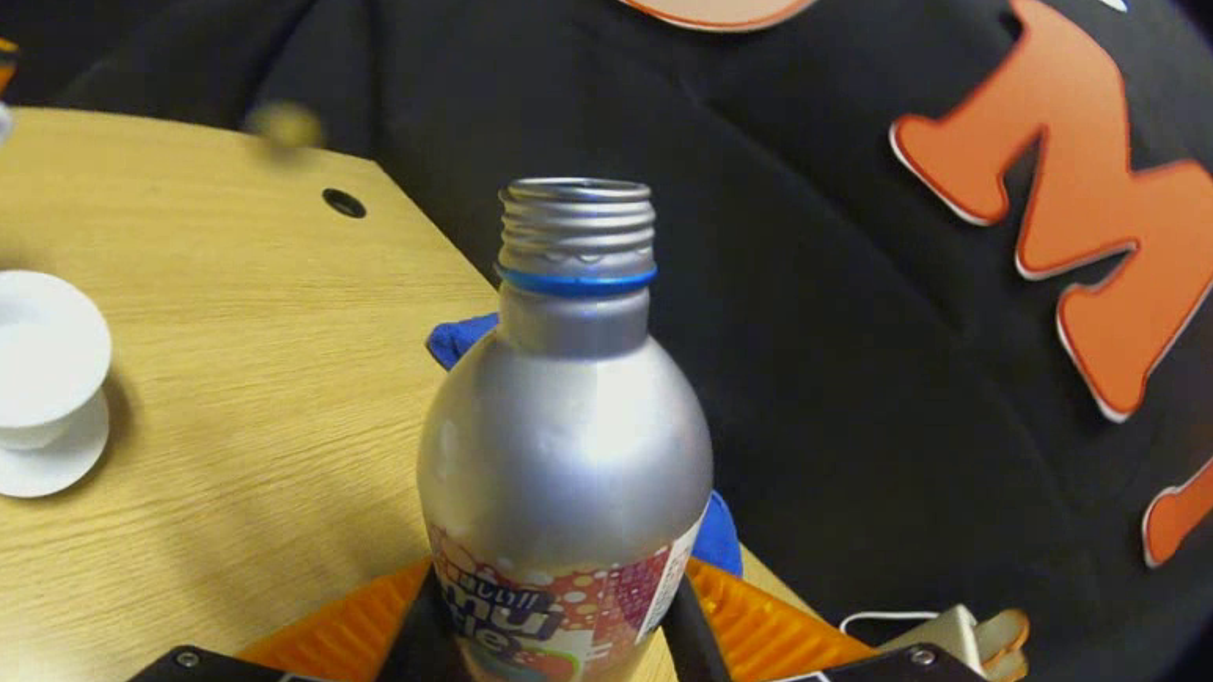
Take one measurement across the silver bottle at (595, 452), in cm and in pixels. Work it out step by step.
True span ≈ 5.4 cm
Endpoints: (420, 452), (710, 452)
Span in pixels = 710 − 420 = 290 px
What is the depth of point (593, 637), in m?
0.09
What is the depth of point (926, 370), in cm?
27.5
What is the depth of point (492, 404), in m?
0.08
